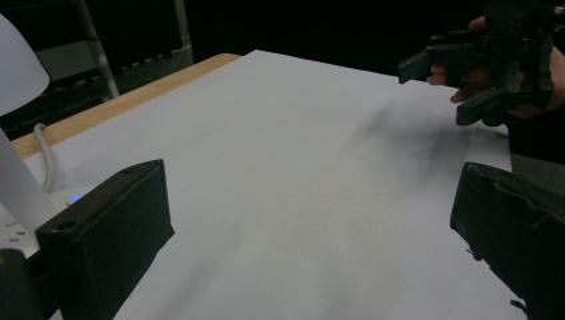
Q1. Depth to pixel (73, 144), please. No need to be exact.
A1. The camera is 36 cm from pixel (73, 144).

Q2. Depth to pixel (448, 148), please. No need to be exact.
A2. The camera is 36 cm from pixel (448, 148).

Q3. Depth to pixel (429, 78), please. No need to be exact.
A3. The camera is 35 cm from pixel (429, 78).

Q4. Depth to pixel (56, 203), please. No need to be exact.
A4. The camera is 24 cm from pixel (56, 203).

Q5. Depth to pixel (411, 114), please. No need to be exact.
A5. The camera is 43 cm from pixel (411, 114).

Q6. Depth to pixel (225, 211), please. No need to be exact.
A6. The camera is 28 cm from pixel (225, 211).

